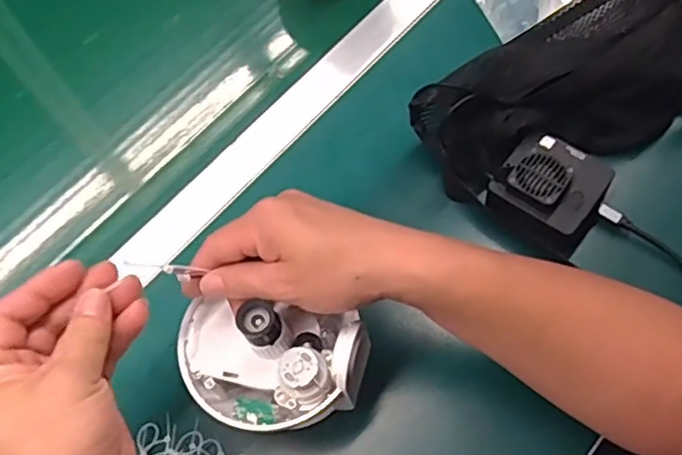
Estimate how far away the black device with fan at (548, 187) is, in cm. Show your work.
Opposite edges: (505, 160), (597, 207)
Real size: about 8.2 cm
Size in the image = sqrt((597 - 505)^2 + (207 - 160)^2) = 103 px
Focal length: about 640 px
Distance from the camera = focal length * real size / size in the image = 640 * 8.2 / 103 = 51.0 cm
